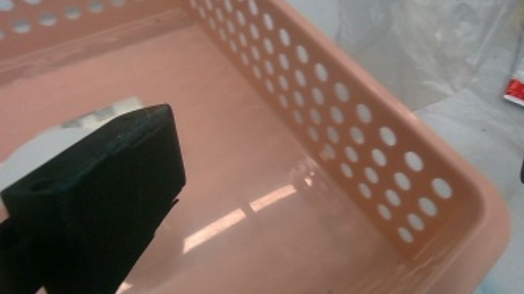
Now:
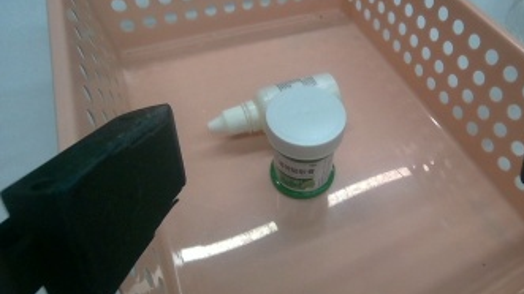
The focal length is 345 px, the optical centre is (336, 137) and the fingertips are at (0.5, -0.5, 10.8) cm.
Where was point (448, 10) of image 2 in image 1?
[256, 3]
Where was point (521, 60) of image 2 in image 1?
[325, 56]
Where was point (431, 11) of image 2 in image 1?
[244, 6]
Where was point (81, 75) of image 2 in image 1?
out of view
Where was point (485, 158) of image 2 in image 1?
[332, 166]
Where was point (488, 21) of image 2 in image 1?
[289, 12]
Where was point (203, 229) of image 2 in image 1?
out of view
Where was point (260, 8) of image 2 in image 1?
[69, 22]
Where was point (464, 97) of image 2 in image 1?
[297, 100]
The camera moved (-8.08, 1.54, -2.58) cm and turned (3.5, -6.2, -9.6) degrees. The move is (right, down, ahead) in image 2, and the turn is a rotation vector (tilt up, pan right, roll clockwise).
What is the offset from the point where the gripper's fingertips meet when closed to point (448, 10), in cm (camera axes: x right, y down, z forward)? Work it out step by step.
Match in image 1: (256, 3)
Lens distortion: small
Without the rotation = (256, 3) rotated by (-3.5, 6.2, 9.6) degrees = (316, 21)
Parallax in x = 316 - 448 = -132 px
Pixels from centre = 316 - 336 = -20 px
Depth = (focal length × move right - pixels from centre × move ahead) / parallax = (345 × (-8.08) - (-20) × (-2.58)) / (-132) = (-2787.6 - 51.6) / (-132) = -2839.2 / (-132) = 21.5 cm
Right of the camera = (x - centre x) × depth / focal length = (448 - 336) × 21.5 / 345 = 7.0 cm
Down from the camera = (y - centre y) × depth / focal length = (10 - 137) × 21.5 / 345 = -7.9 cm
From the fingertips = (right, down, depth) - fingertips = (7.0, -7.9, 21.5) - (0.5, -0.5, 10.8) = (6.5, -7.4, 10.7) cm
Between the fingers? no
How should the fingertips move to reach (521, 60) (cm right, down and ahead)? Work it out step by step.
Match in image 1: (325, 56)
Lens distortion: small
Without the rotation = (325, 56) rotated by (-3.5, 6.2, 9.6) degrees = (374, 80)
Parallax in x = 374 - 521 = -147 px
Pixels from centre = 374 - 336 = 38 px
Depth = (focal length × move right - pixels from centre × move ahead) / parallax = (345 × (-8.08) - 38 × (-2.58)) / (-147) = (-2787.6 - (-98.04)) / (-147) = -2689.56 / (-147) = 18.3 cm
Right of the camera = (x - centre x) × depth / focal length = (521 - 336) × 18.3 / 345 = 9.8 cm
Down from the camera = (y - centre y) × depth / focal length = (60 - 137) × 18.3 / 345 = -4.1 cm
From the fingertips = (right, down, depth) - fingertips = (9.8, -4.1, 18.3) - (0.5, -0.5, 10.8) = (9.3, -3.6, 7.5) cm
Between the fingers? no
